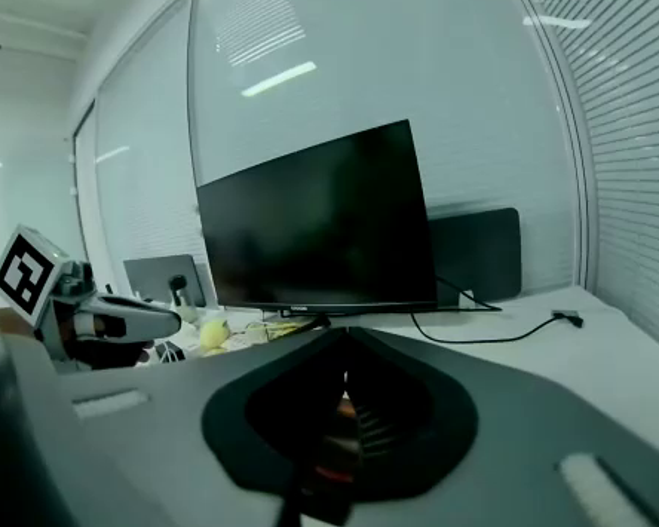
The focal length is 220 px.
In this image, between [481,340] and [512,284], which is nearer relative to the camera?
[481,340]

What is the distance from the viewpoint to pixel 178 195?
81.8cm

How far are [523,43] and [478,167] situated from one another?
0.372 meters

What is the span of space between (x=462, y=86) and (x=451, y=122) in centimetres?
9.9

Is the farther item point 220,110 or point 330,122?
point 220,110

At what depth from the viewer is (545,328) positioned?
13.78 inches

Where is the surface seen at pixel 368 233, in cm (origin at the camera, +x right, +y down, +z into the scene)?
(7.3, -5.5, 41.3)

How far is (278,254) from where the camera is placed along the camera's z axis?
0.515m

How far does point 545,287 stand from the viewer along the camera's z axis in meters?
0.455

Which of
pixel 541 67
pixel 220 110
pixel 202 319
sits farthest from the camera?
pixel 202 319

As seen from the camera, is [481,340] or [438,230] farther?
[438,230]

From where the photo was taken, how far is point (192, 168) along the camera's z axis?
74.7cm

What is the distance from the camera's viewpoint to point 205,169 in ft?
2.428

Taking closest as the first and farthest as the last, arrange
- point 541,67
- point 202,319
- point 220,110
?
point 541,67
point 220,110
point 202,319

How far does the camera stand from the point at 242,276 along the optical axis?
0.587 m

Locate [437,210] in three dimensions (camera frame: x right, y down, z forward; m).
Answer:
(0.266, -0.127, 0.504)

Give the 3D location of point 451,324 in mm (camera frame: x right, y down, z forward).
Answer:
(284, 153, 487)

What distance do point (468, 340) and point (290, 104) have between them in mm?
761

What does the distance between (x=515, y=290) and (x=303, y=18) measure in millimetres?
989

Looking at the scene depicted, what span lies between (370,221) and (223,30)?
3.065ft

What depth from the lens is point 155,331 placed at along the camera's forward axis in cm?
20.8

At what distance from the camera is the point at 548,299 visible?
0.428 meters

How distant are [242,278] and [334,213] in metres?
0.319
